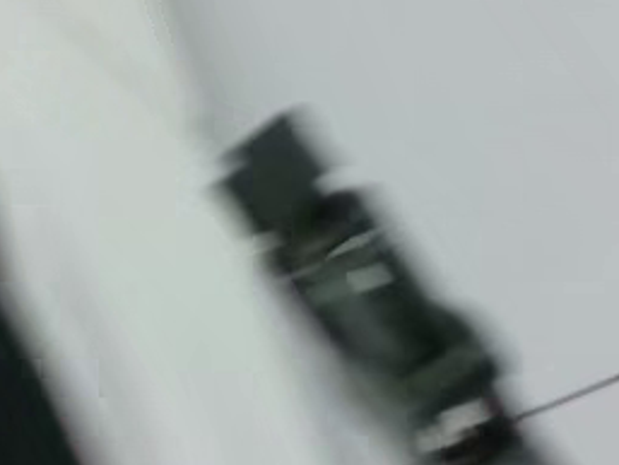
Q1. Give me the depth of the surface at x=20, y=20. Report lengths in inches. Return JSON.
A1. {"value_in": 19.3}

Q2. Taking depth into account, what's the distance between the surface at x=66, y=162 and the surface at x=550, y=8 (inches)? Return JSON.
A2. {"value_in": 11.9}

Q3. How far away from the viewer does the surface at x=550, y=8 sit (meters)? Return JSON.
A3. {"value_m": 0.694}

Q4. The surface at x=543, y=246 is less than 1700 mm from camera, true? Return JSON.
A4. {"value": true}

